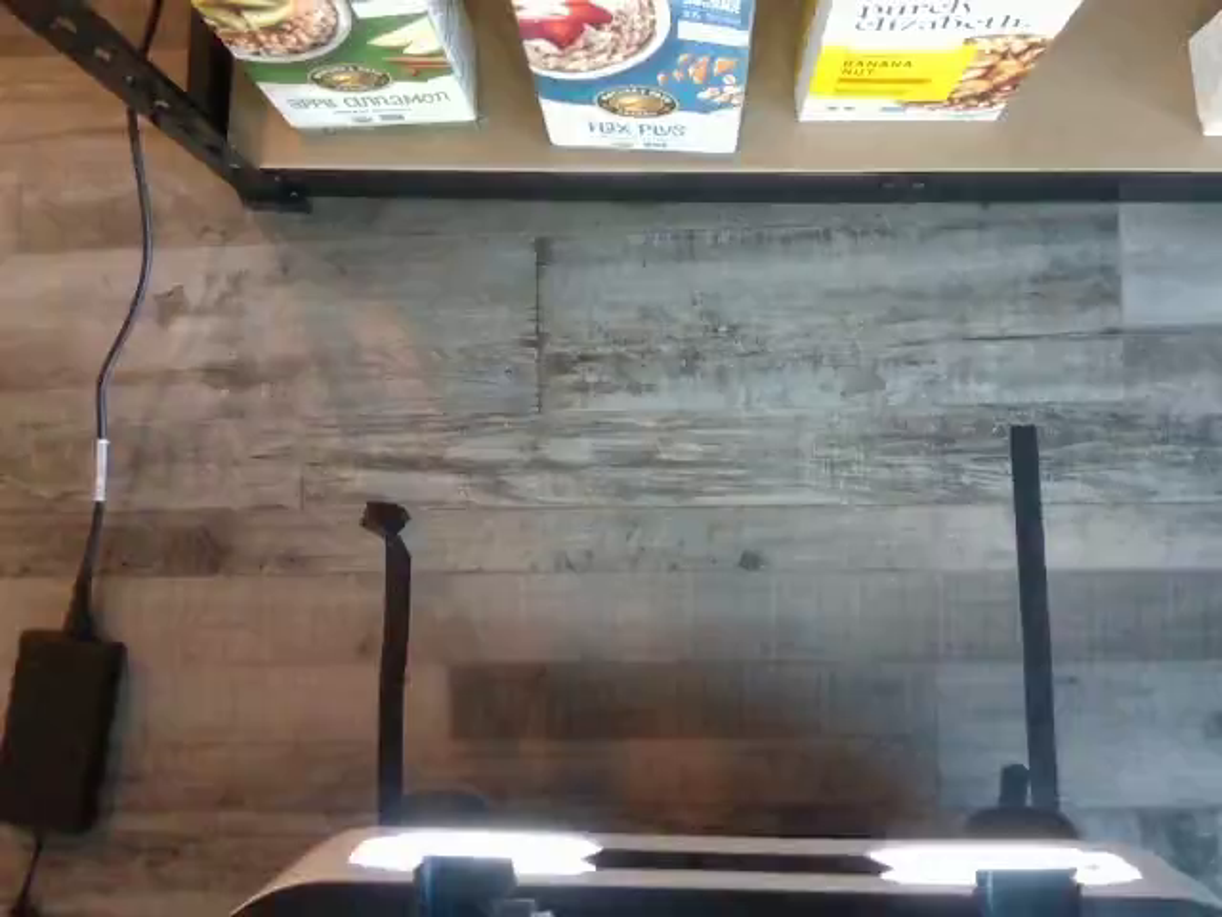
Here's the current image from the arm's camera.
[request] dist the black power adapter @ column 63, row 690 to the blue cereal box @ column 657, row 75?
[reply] 605 millimeters
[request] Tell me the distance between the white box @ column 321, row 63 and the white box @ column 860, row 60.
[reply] 315 millimeters
